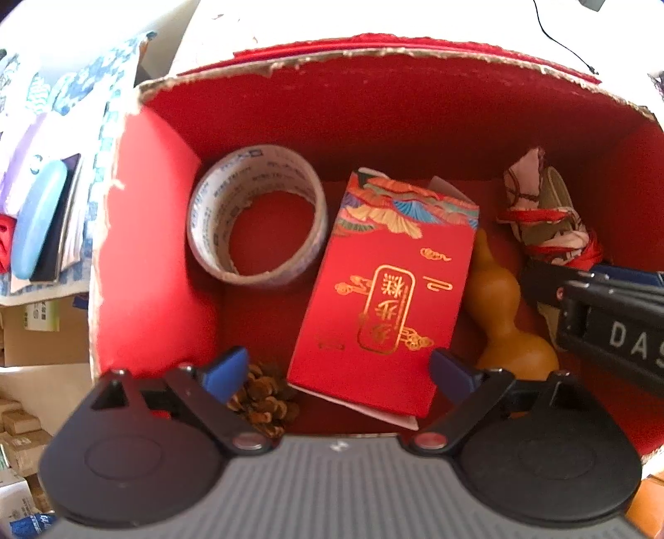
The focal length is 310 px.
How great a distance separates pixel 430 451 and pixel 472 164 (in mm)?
143

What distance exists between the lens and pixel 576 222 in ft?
0.388

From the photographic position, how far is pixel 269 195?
175 millimetres

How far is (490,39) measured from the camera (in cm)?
18.7

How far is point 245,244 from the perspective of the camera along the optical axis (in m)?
0.174

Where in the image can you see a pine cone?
(266, 398)

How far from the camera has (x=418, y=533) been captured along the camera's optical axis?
3.6cm

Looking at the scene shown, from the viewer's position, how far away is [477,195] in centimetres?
16.2

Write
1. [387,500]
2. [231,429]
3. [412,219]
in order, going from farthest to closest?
1. [412,219]
2. [231,429]
3. [387,500]

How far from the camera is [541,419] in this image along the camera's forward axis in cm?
6.0

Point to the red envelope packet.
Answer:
(386, 299)

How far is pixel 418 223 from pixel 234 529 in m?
0.131

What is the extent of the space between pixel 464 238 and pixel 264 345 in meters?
0.121

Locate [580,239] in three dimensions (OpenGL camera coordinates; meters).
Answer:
(0.120, 0.019, -0.115)

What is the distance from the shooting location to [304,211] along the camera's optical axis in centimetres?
17.2

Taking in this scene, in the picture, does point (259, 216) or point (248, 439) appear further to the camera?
point (259, 216)

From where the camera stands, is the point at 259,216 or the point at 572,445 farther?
the point at 259,216

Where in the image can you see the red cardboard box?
(145, 249)

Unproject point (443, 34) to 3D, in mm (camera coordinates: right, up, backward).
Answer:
(93, 211, -192)

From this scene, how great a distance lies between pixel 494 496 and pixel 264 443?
1.98 inches

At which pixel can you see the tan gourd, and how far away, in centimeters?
(506, 315), 12.9 centimeters
